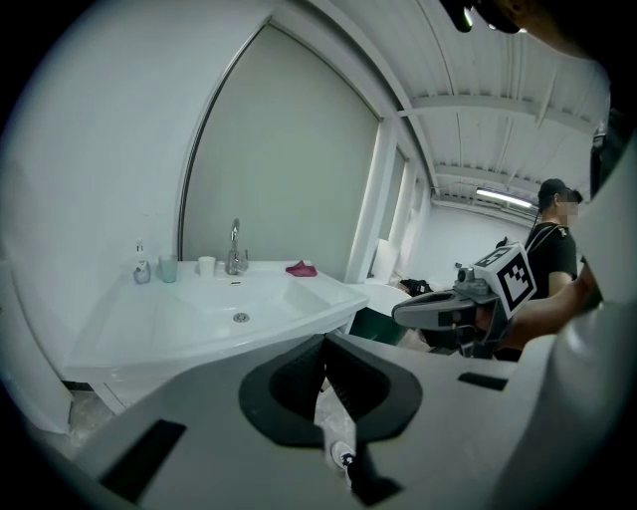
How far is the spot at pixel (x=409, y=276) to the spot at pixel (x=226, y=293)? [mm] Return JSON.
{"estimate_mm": 3851}
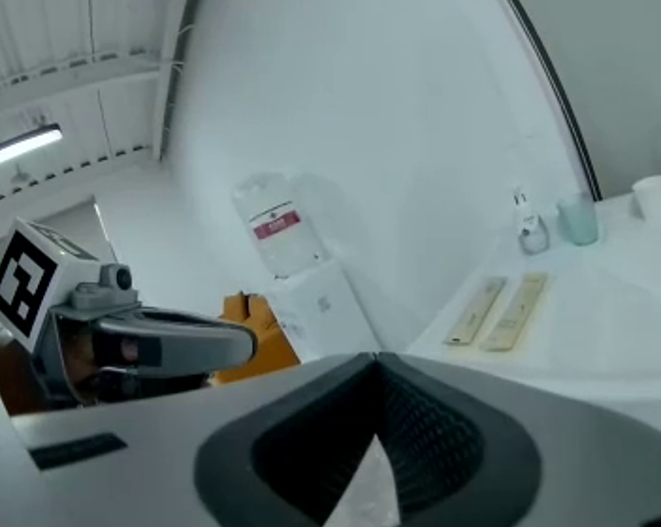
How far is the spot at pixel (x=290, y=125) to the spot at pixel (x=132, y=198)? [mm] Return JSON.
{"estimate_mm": 3286}
